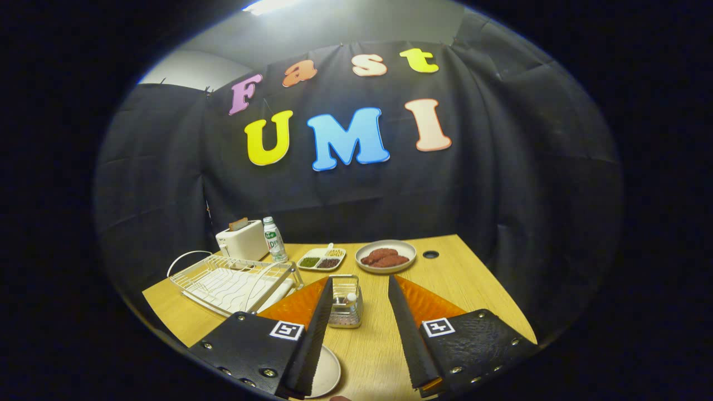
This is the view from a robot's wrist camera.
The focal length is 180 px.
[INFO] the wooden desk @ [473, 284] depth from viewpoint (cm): 34.2
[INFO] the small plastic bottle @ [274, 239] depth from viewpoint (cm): 57.1
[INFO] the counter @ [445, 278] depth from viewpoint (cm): 40.2
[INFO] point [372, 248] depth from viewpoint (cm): 64.3
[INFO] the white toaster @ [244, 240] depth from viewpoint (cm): 53.7
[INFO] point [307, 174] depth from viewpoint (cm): 77.8
